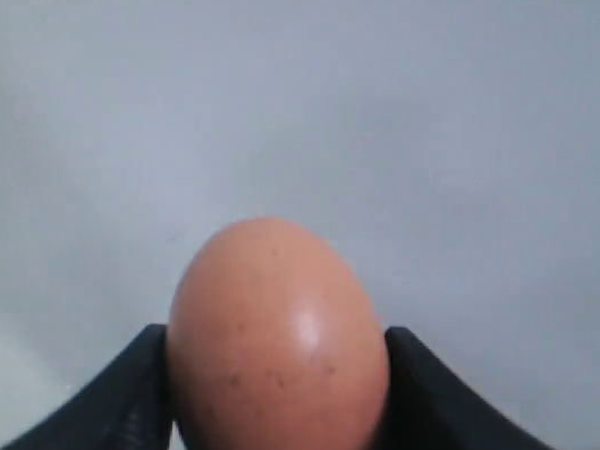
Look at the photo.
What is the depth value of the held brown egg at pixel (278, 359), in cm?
9.6
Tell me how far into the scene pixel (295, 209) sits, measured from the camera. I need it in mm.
442
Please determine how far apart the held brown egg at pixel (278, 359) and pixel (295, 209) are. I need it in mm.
348
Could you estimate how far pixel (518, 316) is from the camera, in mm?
460
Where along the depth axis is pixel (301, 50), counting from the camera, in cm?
37.6
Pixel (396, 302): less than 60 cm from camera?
yes
